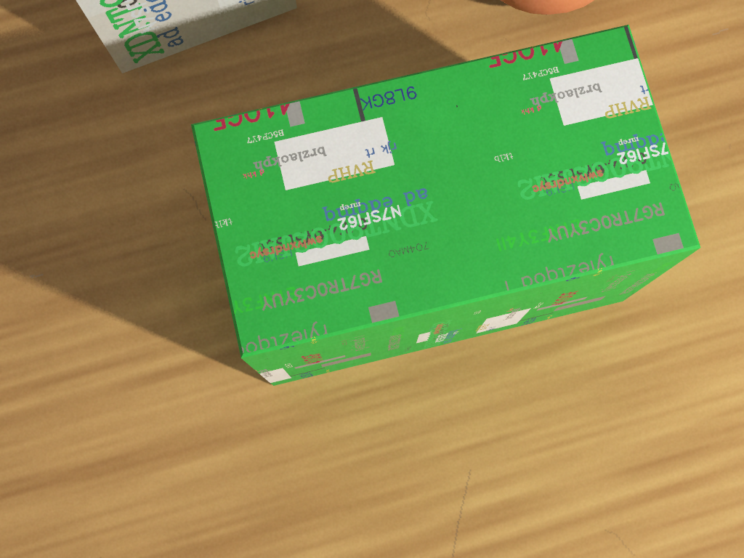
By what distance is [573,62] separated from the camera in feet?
0.81

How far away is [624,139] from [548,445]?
0.357ft

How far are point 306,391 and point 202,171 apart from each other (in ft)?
0.31

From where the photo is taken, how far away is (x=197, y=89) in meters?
0.33

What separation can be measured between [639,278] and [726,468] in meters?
0.08

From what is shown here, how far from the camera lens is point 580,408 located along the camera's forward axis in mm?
305

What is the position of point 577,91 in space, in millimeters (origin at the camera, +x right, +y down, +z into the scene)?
(54, -49, 244)

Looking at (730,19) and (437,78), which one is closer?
(437,78)

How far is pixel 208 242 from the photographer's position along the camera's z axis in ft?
1.04

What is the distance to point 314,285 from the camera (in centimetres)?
23.4

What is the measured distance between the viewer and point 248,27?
1.090 feet

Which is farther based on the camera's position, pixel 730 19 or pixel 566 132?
pixel 730 19

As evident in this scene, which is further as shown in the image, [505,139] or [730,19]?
[730,19]

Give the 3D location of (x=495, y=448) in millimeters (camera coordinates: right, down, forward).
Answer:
(40, 55, 302)

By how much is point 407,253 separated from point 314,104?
0.152 ft

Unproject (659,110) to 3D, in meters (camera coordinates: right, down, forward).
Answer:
(0.100, -0.059, 0.325)

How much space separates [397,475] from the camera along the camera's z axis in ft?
0.99

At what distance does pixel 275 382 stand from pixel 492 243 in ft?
0.32

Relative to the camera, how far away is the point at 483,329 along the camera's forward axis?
0.29m

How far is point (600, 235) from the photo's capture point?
0.24 m

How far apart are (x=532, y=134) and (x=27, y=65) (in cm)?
18.9
